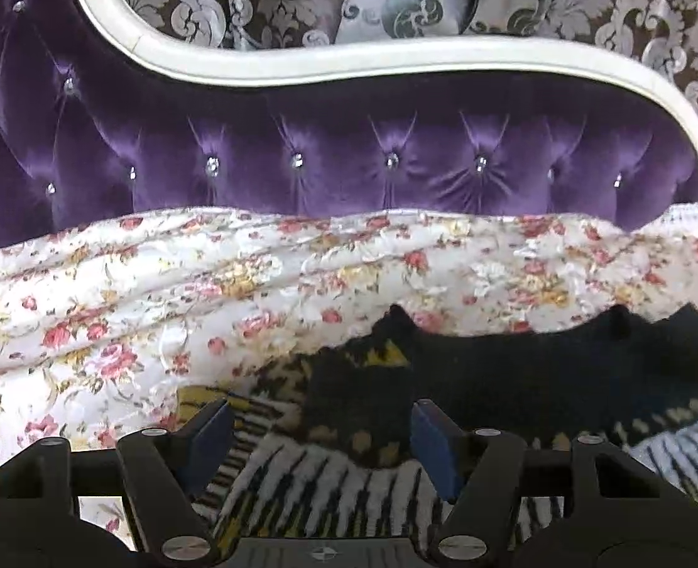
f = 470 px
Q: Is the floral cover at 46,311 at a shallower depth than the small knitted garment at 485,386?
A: No
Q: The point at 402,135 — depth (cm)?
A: The camera is 45 cm from the point at 402,135.
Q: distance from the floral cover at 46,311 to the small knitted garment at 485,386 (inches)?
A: About 12 in.
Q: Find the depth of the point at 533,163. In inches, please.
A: 18 in, roughly.
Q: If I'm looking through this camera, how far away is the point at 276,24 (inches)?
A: Looks like 18 in.
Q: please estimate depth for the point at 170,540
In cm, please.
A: Estimated at 6 cm.
